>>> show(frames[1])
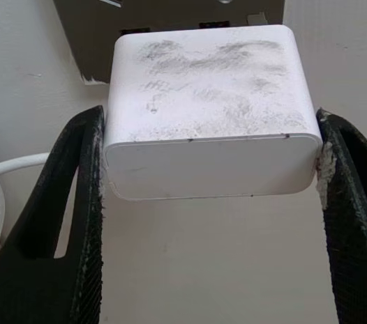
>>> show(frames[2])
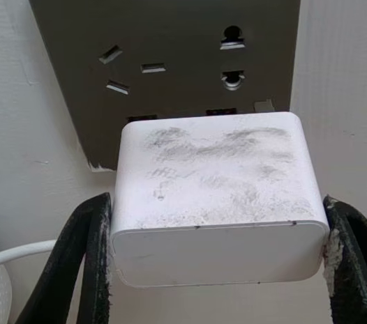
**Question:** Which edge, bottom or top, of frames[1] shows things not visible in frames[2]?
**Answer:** Bottom

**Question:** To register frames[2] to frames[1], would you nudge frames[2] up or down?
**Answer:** Up

